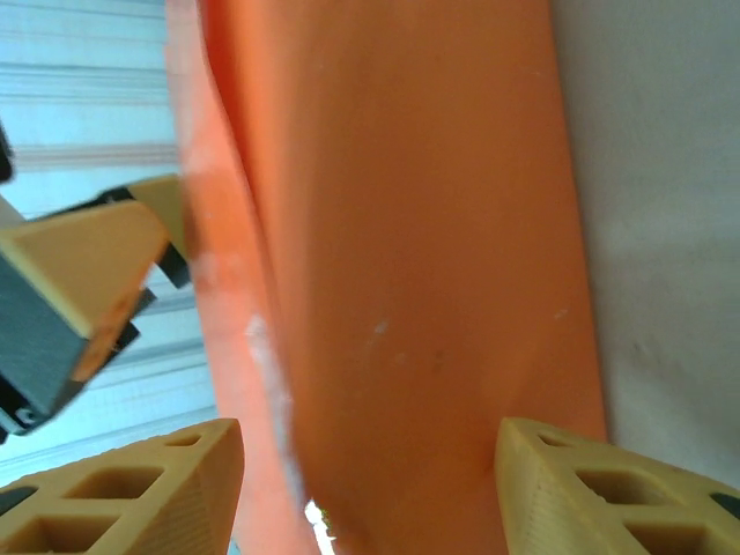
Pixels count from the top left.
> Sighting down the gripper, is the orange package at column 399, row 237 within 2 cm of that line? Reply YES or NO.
NO
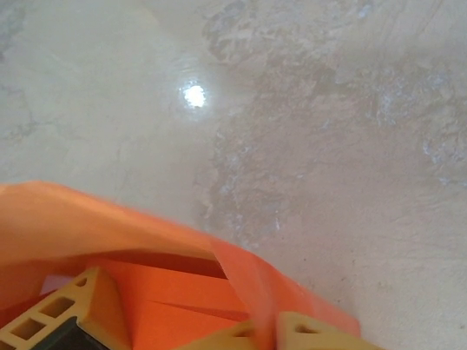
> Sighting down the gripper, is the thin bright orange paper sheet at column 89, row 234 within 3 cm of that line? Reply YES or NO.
NO
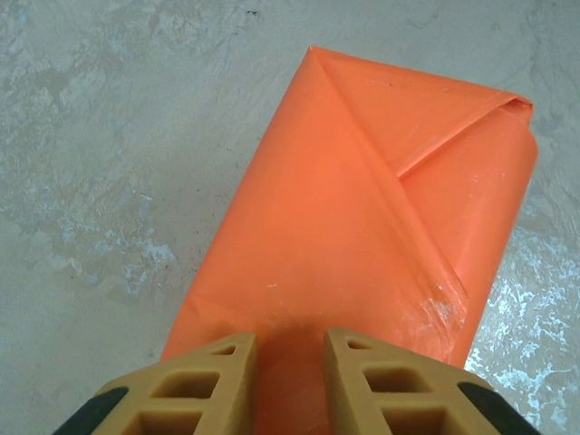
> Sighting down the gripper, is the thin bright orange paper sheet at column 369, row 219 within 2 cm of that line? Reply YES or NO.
NO
